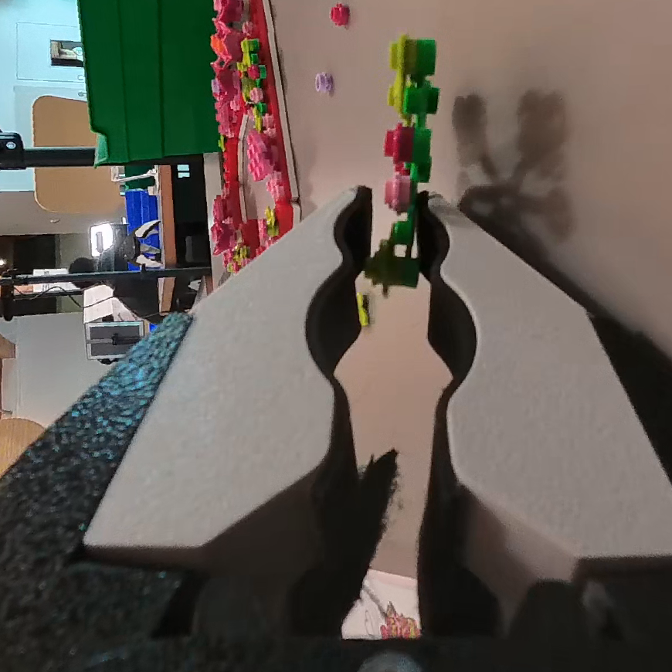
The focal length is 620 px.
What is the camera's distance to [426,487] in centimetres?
17.8

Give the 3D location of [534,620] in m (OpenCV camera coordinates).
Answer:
(0.019, 0.026, 0.060)

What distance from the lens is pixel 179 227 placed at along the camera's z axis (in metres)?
1.851

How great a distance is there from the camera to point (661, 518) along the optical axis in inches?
2.65

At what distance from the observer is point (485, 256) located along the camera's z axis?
107 millimetres

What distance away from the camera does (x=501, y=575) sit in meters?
0.074

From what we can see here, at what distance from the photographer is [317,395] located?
83 millimetres

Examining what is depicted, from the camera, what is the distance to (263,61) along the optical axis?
31.3cm

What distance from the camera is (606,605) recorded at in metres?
0.062

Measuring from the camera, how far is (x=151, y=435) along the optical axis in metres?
0.080
